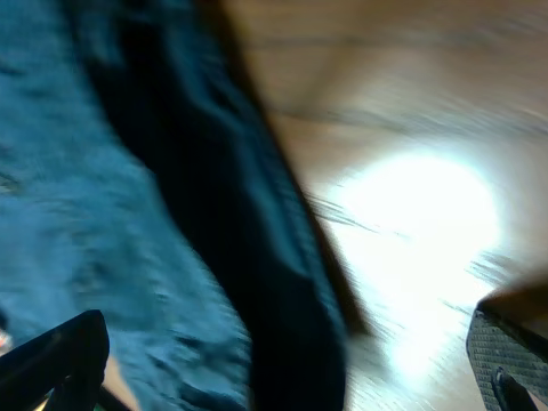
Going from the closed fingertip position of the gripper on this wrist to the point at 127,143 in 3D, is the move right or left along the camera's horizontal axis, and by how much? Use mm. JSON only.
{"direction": "left", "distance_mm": 48}

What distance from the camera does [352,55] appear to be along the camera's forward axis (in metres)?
0.080

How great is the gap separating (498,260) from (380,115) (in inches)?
1.68

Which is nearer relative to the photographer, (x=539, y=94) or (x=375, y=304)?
(x=539, y=94)

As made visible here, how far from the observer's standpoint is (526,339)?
75mm

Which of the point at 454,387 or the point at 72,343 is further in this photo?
the point at 454,387

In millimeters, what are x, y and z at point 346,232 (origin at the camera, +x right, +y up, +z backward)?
(21, -8, -106)

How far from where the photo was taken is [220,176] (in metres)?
0.115

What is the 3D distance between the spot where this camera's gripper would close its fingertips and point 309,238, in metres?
0.033

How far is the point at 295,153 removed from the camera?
0.340ft

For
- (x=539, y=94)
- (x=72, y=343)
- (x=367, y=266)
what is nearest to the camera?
(x=539, y=94)

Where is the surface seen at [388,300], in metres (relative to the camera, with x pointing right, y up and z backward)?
(0.034, -0.028, -0.109)

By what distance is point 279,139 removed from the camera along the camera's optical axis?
10.5 cm

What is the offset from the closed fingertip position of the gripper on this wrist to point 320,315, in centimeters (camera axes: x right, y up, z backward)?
(1.2, -0.2, -2.9)

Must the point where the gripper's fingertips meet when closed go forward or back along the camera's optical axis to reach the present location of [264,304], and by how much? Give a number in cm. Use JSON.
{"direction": "forward", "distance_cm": 3.0}

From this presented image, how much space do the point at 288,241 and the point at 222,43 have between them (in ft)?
0.197

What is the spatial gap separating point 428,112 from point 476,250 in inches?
1.36

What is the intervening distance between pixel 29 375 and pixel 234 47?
87mm

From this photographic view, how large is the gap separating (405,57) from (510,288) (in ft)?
0.190

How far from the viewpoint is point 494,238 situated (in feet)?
0.263

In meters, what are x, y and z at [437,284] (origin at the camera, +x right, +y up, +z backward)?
(0.043, -0.021, -0.096)

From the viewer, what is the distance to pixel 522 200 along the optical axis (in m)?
0.073

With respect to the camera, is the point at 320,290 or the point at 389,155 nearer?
the point at 389,155

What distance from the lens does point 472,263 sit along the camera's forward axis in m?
0.087

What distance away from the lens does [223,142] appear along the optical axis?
0.358 feet

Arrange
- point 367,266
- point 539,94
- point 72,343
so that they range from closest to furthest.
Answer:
point 539,94 → point 72,343 → point 367,266
